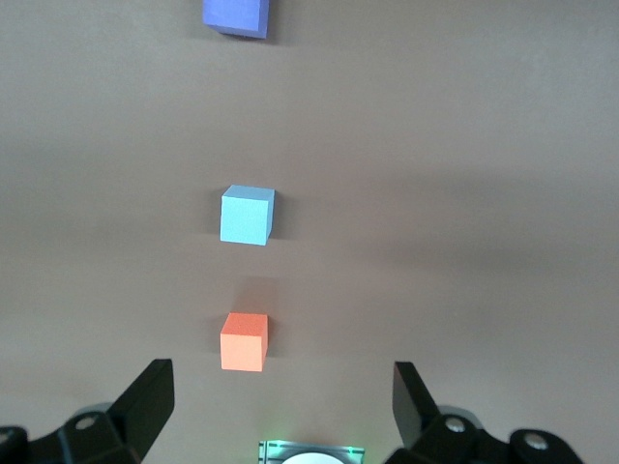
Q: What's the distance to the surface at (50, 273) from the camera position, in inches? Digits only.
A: 22.6
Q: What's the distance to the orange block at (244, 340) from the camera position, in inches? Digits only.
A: 21.3
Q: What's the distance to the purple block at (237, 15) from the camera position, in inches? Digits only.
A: 15.5
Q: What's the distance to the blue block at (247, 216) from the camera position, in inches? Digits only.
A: 18.4
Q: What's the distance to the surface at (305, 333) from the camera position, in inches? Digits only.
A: 23.7
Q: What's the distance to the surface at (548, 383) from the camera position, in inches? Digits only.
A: 24.7
